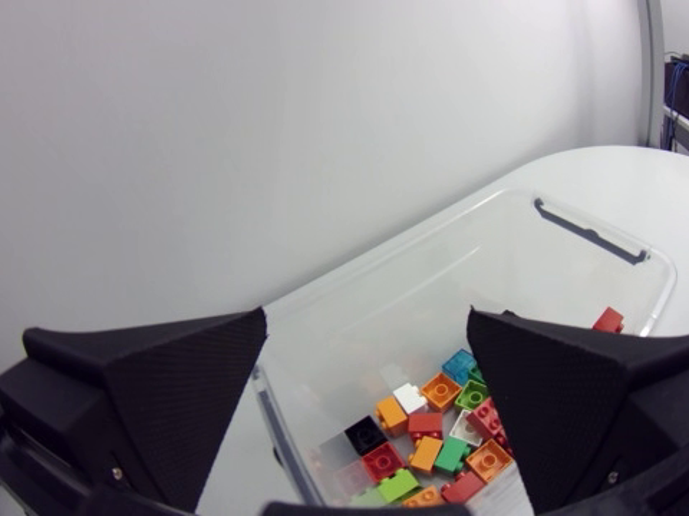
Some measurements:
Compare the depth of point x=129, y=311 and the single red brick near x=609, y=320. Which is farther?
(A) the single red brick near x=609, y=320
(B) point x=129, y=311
(B) point x=129, y=311
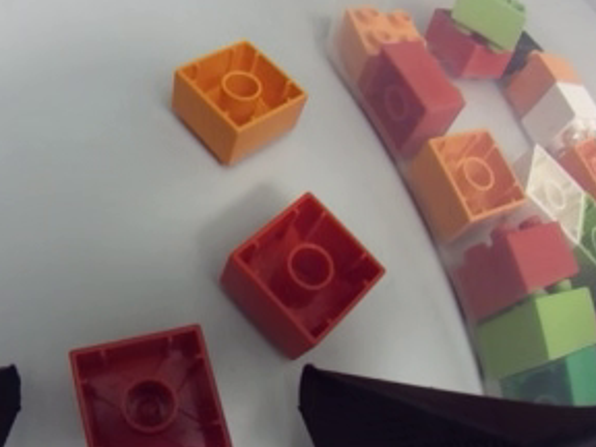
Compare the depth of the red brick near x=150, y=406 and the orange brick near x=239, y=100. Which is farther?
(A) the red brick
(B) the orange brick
(B) the orange brick
